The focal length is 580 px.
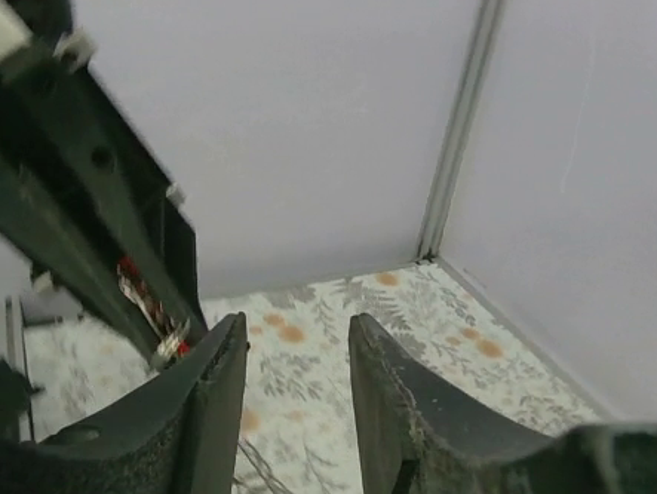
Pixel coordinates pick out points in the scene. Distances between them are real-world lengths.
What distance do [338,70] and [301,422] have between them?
50.6 centimetres

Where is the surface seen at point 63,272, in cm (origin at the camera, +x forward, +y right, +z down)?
(20.5, -9.6, 0.9)

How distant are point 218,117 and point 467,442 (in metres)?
0.80

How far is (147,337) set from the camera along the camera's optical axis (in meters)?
0.21

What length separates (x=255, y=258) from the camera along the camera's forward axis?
987 millimetres

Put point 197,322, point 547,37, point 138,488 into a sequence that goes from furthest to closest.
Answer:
point 547,37
point 197,322
point 138,488

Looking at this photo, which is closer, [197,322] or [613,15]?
[197,322]

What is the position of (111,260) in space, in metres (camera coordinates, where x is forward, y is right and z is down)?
(0.215, -0.082, 0.005)

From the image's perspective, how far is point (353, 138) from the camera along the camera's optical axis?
3.105 ft

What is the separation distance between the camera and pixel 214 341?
11.9 cm

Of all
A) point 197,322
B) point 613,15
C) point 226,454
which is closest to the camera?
point 226,454

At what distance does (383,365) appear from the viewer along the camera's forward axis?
10.6 centimetres

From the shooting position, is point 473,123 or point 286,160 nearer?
point 286,160

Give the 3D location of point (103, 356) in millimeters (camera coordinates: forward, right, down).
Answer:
(759, -301, 147)

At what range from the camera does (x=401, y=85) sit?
3.060ft

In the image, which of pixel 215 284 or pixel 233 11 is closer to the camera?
pixel 233 11

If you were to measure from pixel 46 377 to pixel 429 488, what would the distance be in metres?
0.76

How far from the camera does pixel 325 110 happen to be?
2.937 feet

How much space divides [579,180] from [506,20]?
0.914ft

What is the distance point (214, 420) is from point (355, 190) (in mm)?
920

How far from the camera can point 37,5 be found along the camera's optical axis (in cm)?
25.5

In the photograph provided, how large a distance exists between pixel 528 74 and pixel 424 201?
29.4 centimetres

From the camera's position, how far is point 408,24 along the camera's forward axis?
0.88 m
